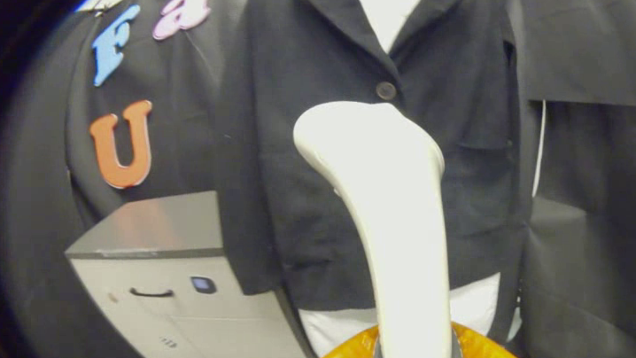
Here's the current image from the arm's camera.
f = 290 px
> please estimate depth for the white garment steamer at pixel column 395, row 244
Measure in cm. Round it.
I'd say 12 centimetres.
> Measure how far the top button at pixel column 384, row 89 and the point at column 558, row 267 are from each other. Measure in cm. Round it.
Looks like 90 centimetres.
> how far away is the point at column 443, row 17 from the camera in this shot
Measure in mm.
312 millimetres.
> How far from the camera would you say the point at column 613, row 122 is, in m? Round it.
It's about 0.41 metres away.
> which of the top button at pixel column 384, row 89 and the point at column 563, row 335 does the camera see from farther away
It would be the point at column 563, row 335.
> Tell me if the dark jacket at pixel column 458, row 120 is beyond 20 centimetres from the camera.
Yes
